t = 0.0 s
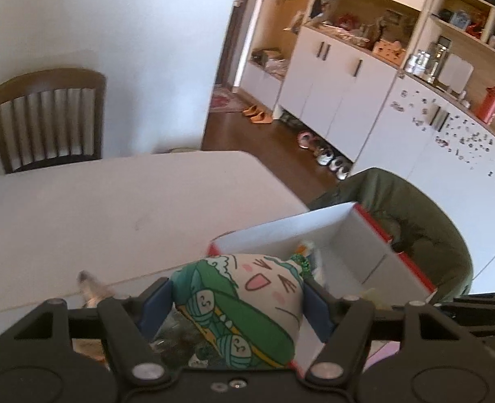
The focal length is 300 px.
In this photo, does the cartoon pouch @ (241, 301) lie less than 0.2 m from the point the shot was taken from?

Yep

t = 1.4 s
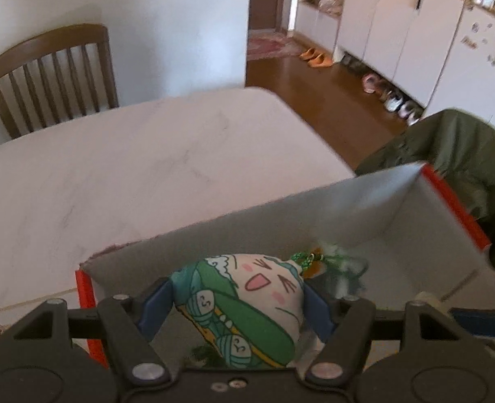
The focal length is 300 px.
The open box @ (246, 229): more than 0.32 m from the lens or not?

Nope

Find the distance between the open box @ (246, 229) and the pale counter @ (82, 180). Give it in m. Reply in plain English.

Straight-line distance, the open box @ (246, 229) to the pale counter @ (82, 180): 0.25 m.

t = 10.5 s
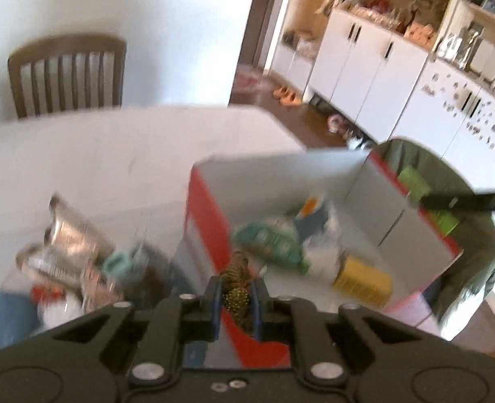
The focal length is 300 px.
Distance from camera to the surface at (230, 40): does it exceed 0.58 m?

Yep

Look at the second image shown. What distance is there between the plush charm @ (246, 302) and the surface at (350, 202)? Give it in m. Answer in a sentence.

In the real scene, the plush charm @ (246, 302) and the surface at (350, 202) are separated by 0.14 m, point to point.

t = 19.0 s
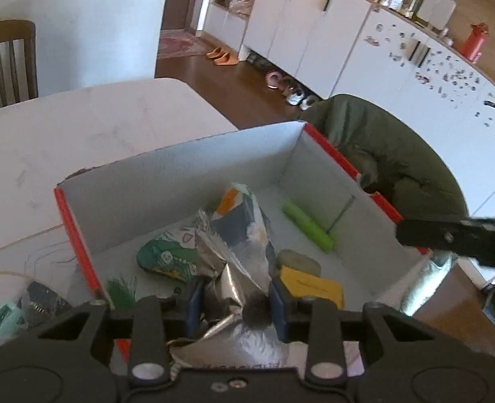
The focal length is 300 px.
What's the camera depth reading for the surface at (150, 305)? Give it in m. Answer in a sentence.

The surface at (150, 305) appears at a camera distance of 0.09 m.

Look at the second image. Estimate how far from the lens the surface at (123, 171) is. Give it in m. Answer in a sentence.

The surface at (123, 171) appears at a camera distance of 0.35 m.

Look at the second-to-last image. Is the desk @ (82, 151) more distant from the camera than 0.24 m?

Yep

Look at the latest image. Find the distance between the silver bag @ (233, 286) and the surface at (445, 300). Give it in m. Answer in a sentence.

Measured point to point, the silver bag @ (233, 286) and the surface at (445, 300) are 1.73 m apart.

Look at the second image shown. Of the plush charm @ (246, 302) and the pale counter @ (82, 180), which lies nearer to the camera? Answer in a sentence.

Between the plush charm @ (246, 302) and the pale counter @ (82, 180), the one more in the foreground is the plush charm.

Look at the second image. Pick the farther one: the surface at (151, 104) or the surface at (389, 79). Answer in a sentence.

Of the surface at (151, 104) and the surface at (389, 79), the one with the larger depth is the surface at (389, 79).

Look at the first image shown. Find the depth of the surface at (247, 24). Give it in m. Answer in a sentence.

The camera's distance to the surface at (247, 24) comes out to 2.71 m.

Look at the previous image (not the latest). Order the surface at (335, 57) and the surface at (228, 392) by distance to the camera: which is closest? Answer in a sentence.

Of the surface at (335, 57) and the surface at (228, 392), nearest the camera position is the surface at (228, 392).

